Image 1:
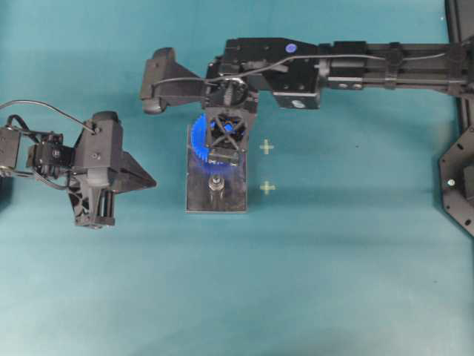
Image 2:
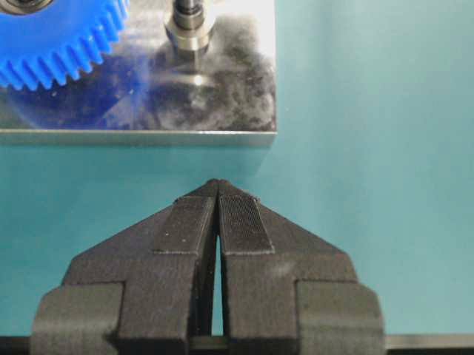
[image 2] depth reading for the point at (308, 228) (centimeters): 25
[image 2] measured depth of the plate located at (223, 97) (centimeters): 24
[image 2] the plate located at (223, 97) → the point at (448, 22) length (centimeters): 15
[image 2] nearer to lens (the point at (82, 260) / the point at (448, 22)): point at (82, 260)
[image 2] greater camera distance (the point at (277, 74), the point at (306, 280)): point at (277, 74)
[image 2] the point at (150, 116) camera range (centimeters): 24
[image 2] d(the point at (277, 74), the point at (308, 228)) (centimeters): 9
